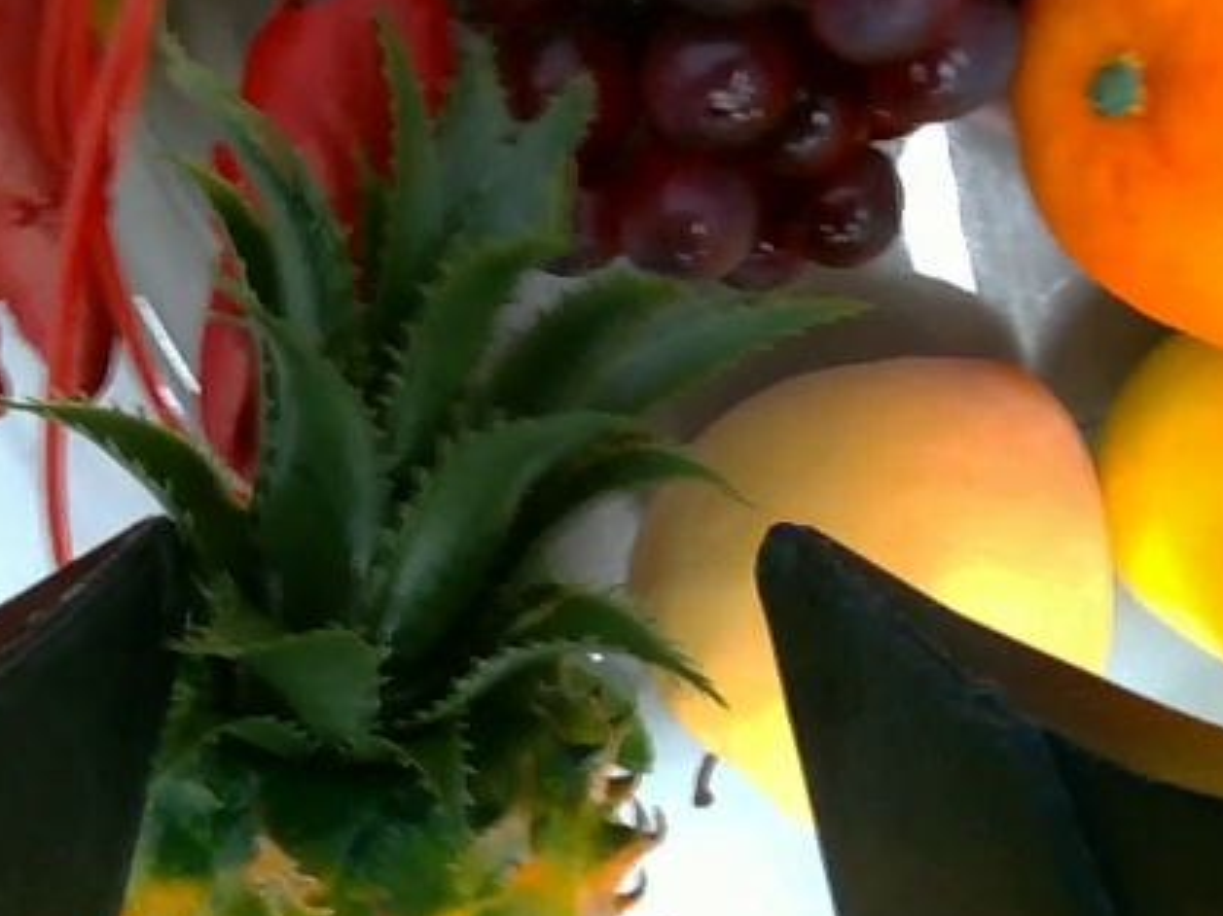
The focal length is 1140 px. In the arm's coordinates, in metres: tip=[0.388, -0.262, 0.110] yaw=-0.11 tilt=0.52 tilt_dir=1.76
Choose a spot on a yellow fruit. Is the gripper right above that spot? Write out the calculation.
Yellow fruit: at (944, 468)
Going straight down, the gripper lands at: (483, 554)
Gap right in the picture ≈ 0.063 m
Gap up in the picture ≈ 0.005 m
Picture right, in the arm's axes = (cos(yaw), sin(yaw)) = (cos(-0.11), sin(-0.11)) = (0.994, -0.110)
Picture up, in the arm's axes = (-sin(yaw), cos(yaw)) = (0.110, 0.994)
Move = gap right × picture right + gap up × picture up = 0.063 × (0.994, -0.110) + 0.005 × (0.110, 0.994) = (0.063, -0.002) m
New position = tip + move = (0.388, -0.262) + (0.063, -0.002) = (0.451, -0.264) m
Length of the move = √(0.063² + (-0.002)²) = 0.063 m
Lined up (within 0.02 m)? 0.063 ≥ 0.02, so no
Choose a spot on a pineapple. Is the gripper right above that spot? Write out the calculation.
Pineapple: at (398, 832)
Going straight down, the gripper lands at: (483, 554)
Gap right in the picture ≈ -0.004 m
Gap up in the picture ≈ -0.021 m
Picture right, in the arm's axes = (cos(yaw), sin(yaw)) = (cos(-0.11), sin(-0.11)) = (0.994, -0.110)
Picture up, in the arm's axes = (-sin(yaw), cos(yaw)) = (0.110, 0.994)
Move = gap right × picture right + gap up × picture up = -0.004 × (0.994, -0.110) + (-0.021) × (0.110, 0.994) = (-0.006, -0.020) m
New position = tip + move = (0.388, -0.262) + (-0.006, -0.020) = (0.382, -0.282) m
Length of the move = √((-0.006)² + (-0.020)²) = 0.021 m
Lined up (within 0.02 m)? 0.021 ≥ 0.02, so no
